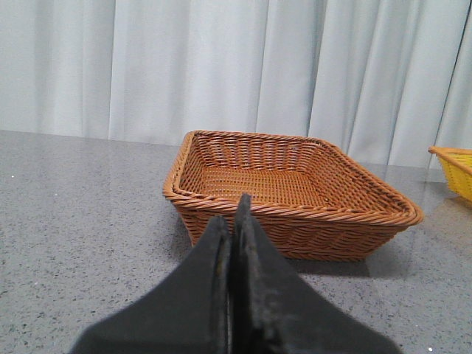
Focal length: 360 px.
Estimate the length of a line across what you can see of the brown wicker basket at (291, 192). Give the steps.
True size ≈ 23.9 cm
Edge pixels: (164, 184), (421, 209)
Apparent size = sqrt((421 - 164)^2 + (209 - 184)^2) = 258 px
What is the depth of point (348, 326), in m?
0.063
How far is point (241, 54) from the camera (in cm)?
73.8
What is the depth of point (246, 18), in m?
0.718
